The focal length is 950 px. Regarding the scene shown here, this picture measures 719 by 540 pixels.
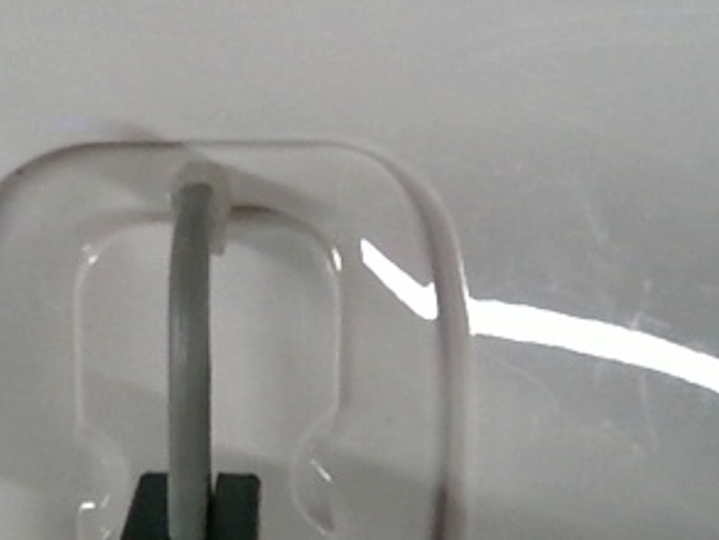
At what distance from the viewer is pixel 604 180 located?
194mm

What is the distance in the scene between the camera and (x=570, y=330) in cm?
20.1

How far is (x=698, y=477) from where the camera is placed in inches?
8.33

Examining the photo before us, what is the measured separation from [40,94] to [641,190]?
0.119 metres

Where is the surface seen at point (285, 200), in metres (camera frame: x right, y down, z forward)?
(-0.015, -0.014, 0.185)

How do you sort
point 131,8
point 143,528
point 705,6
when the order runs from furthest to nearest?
1. point 705,6
2. point 131,8
3. point 143,528

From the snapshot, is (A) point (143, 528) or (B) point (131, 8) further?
(B) point (131, 8)

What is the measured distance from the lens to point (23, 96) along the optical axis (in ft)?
0.551

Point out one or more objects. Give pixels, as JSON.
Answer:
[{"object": "clear handle", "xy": [195, 337]}]

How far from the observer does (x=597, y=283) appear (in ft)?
0.655

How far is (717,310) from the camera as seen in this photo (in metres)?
0.205

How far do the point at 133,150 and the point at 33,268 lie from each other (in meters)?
0.031

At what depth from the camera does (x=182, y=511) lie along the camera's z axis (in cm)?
14.4

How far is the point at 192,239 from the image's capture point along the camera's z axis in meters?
0.165

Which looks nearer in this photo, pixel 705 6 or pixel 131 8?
pixel 131 8

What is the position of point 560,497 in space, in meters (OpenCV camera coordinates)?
(0.041, 0.047, 0.207)

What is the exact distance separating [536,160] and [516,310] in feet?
0.100

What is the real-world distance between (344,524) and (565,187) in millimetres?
82
